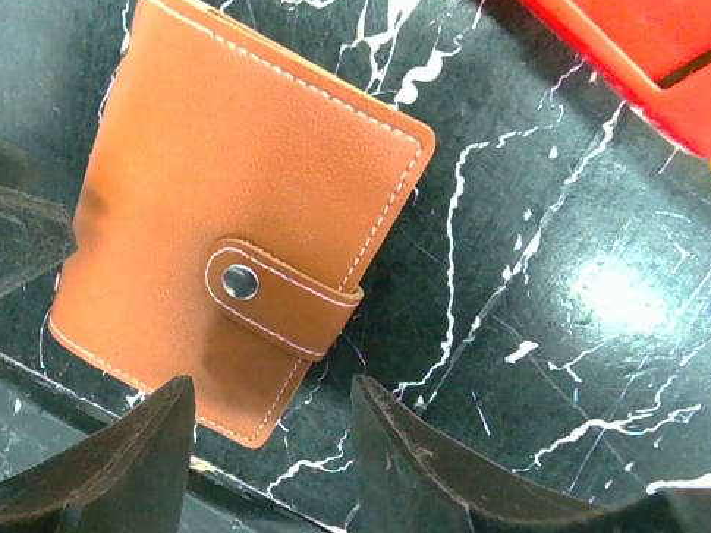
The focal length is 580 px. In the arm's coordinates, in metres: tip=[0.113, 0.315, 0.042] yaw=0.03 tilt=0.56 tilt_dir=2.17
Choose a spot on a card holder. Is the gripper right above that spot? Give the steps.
Card holder: pixel (251, 179)
Going straight down, the gripper lands at: (283, 373)
Error right in the picture ≈ -0.007 m
Error up in the picture ≈ 0.052 m
Picture right, in the arm's axes = (cos(yaw), sin(yaw)) = (cos(0.03), sin(0.03)) = (1.000, 0.030)
Picture up, in the arm's axes = (-sin(yaw), cos(yaw)) = (-0.030, 1.000)
Move = error right × picture right + error up × picture up = -0.007 × (1.000, 0.030) + 0.052 × (-0.030, 1.000) = (-0.009, 0.052) m
New position = tip + move = (0.113, 0.315) + (-0.009, 0.052) = (0.104, 0.367) m
Length of the move = √((-0.009)² + 0.052²) = 0.053 m
Lined up (within 0.02 m)? 0.053 ≥ 0.02, so no
